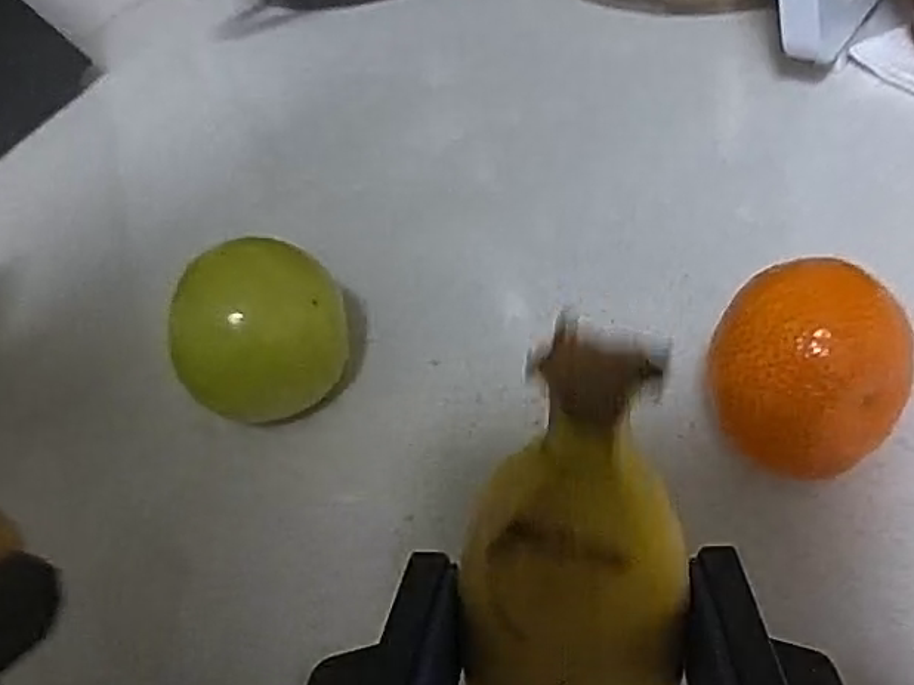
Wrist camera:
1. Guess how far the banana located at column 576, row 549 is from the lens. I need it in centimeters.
The depth is 10.0 cm.
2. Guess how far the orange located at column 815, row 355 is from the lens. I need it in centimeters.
The depth is 17.3 cm.
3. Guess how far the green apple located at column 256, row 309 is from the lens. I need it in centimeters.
The depth is 21.3 cm.
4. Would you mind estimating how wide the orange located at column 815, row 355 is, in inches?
It measures about 1.6 in.
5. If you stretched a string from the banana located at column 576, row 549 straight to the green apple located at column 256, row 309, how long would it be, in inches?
I get 5.5 in.
